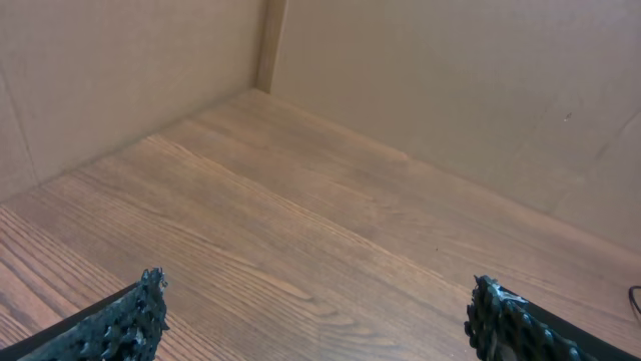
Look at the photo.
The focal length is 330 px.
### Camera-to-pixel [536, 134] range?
73.9 centimeters

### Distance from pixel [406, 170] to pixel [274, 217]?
38.2 centimeters

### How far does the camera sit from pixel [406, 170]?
80.8 centimeters

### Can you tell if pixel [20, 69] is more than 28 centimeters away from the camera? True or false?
true

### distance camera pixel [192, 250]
48.5 centimeters

